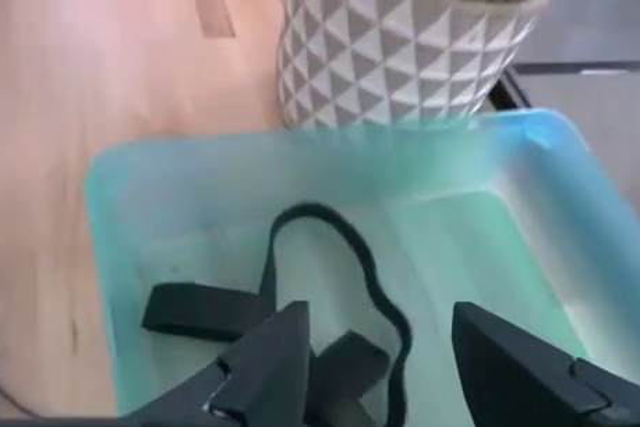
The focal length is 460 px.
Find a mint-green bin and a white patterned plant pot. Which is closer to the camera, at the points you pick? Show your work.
Mint-green bin: at (483, 204), depth ≈ 30.6 cm
White patterned plant pot: at (386, 62), depth ≈ 21.1 cm
Comparison: 21.1 < 30.6
Closer: white patterned plant pot
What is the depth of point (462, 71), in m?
0.217
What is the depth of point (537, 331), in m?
0.269
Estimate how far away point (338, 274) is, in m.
0.251
